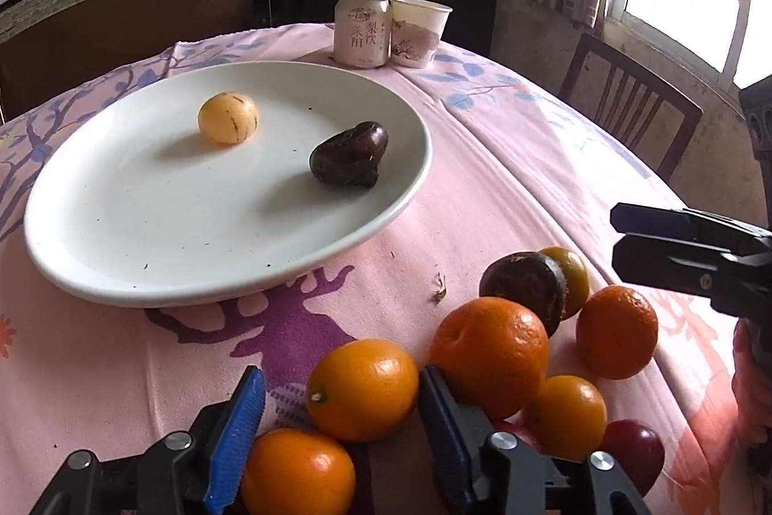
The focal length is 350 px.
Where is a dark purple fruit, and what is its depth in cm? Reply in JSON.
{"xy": [348, 154], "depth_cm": 16.3}
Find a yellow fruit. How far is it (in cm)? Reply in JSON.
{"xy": [227, 117], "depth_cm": 19.8}
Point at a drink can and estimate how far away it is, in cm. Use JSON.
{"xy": [361, 37], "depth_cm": 30.7}
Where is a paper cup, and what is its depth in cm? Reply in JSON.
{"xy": [418, 31], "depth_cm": 30.7}
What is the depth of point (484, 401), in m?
0.100
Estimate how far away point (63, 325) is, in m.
0.136
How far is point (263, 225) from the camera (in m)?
0.171
